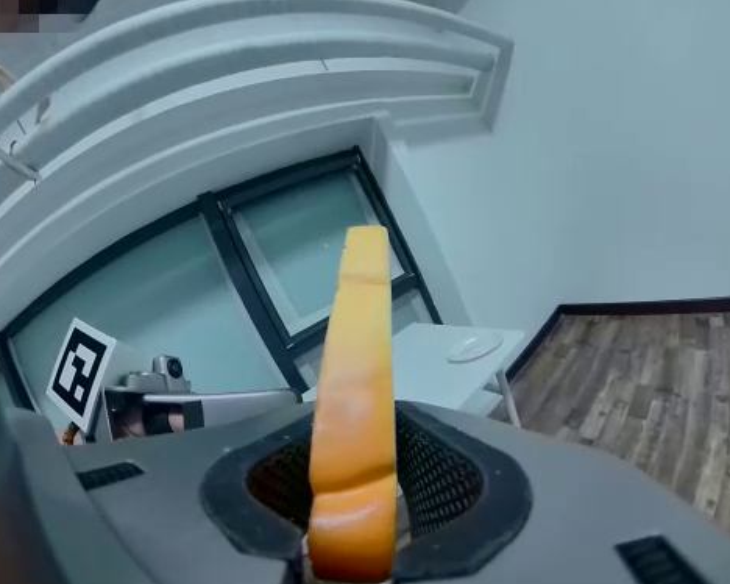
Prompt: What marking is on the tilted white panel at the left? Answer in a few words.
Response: A black-and-white square marker

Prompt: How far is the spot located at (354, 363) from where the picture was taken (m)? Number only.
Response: 0.081

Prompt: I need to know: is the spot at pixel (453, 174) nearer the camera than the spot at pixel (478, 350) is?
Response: no

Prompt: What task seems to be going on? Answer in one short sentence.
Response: A gripper seems to be working in a room near a white table with a plate on it.

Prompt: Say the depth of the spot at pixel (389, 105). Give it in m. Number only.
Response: 1.156

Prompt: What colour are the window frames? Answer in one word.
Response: Black

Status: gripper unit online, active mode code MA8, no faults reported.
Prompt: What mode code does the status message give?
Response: Mode code MA8

